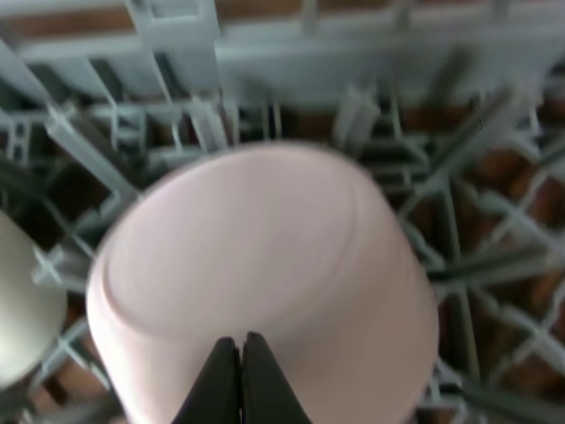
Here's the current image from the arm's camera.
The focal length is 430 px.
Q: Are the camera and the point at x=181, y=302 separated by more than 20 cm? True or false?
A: false
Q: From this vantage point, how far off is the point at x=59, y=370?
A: The point at x=59, y=370 sits about 21 cm away.
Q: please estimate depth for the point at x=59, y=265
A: I'd estimate 13 cm.
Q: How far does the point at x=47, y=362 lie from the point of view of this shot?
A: Somewhere near 19 cm.
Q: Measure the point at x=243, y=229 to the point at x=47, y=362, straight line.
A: 13 cm
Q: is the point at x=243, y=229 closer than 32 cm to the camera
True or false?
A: true
